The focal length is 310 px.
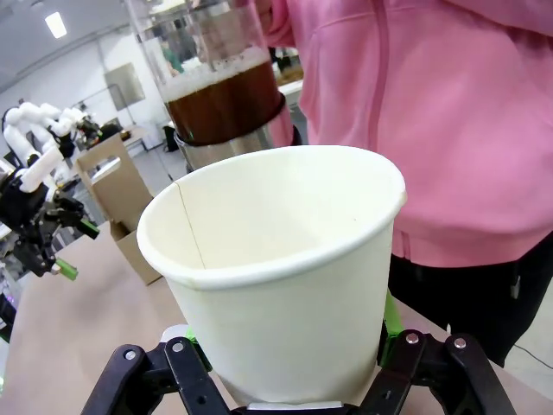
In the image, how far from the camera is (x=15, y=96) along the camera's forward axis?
3.84 metres

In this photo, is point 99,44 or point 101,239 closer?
point 101,239

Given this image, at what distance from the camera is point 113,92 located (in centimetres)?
485.2

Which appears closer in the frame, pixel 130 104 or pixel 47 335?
pixel 47 335

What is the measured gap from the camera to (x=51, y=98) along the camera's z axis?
13.916 ft

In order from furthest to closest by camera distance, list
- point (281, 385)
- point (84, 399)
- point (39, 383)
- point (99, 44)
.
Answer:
point (99, 44)
point (39, 383)
point (84, 399)
point (281, 385)

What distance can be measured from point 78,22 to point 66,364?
16.493 feet

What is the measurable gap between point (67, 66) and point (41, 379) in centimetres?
586.2

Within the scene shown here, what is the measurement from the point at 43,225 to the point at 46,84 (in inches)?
225.87

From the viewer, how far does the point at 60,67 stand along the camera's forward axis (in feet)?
13.65

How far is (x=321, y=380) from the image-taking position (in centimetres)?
8.3

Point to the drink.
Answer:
[225,99]

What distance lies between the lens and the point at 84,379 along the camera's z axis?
329mm

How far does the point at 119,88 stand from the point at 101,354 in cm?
577.4

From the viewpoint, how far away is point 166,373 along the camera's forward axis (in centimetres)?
9.0

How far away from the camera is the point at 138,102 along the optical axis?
516.6 centimetres

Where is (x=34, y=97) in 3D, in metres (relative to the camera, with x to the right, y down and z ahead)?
(-4.231, -2.059, 4.055)

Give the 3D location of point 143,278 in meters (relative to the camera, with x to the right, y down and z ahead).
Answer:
(-0.216, 0.104, 0.474)
